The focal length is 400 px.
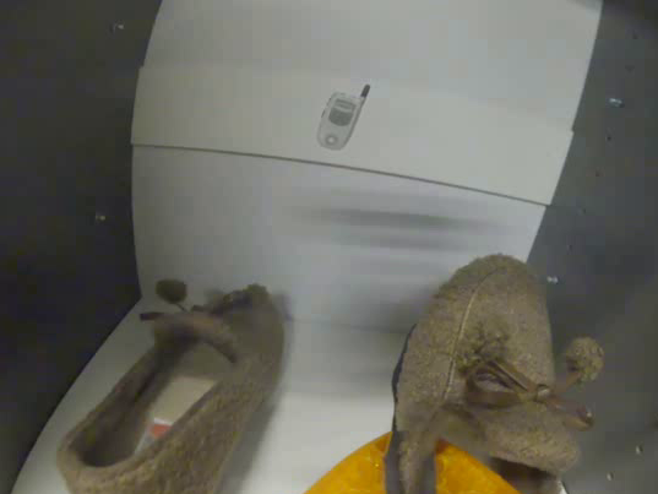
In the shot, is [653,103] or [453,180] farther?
[453,180]

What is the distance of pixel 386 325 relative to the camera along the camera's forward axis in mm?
342

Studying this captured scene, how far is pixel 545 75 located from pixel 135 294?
0.40 m

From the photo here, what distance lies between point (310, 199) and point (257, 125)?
0.246 ft

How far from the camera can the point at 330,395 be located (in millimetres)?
253

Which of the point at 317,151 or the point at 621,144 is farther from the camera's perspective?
the point at 317,151

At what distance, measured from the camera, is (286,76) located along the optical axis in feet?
0.86

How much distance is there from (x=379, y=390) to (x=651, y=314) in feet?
0.61

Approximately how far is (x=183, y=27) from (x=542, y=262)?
351mm

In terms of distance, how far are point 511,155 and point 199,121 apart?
235 millimetres

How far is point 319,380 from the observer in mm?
268

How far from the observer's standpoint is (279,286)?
0.33 meters

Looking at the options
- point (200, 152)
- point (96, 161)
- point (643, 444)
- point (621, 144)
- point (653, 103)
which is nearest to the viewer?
point (643, 444)

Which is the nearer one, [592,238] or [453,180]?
[592,238]

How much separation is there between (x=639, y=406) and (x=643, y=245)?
0.10 m

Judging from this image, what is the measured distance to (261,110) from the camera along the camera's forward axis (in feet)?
0.90

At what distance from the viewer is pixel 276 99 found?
0.889ft

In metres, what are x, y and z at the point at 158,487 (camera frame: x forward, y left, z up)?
(0.114, 0.070, -0.097)

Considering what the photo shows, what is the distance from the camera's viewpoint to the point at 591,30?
0.716ft

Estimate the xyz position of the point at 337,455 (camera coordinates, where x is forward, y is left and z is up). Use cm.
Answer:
(19.9, 0.1, -13.4)

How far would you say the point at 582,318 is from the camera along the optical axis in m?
0.21

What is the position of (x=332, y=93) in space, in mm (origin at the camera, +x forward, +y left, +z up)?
(266, 2, 124)

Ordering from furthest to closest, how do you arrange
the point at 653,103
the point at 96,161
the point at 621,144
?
the point at 96,161 → the point at 621,144 → the point at 653,103
